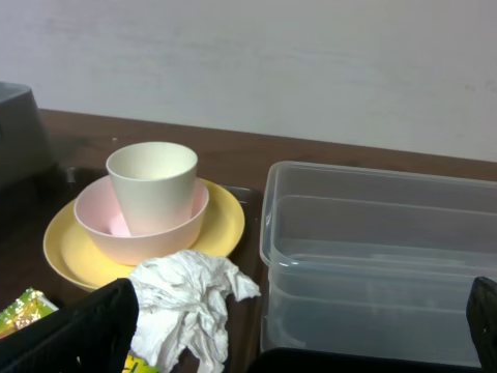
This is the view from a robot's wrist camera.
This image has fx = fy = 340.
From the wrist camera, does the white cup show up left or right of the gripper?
left
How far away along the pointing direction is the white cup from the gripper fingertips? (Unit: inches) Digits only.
8.9
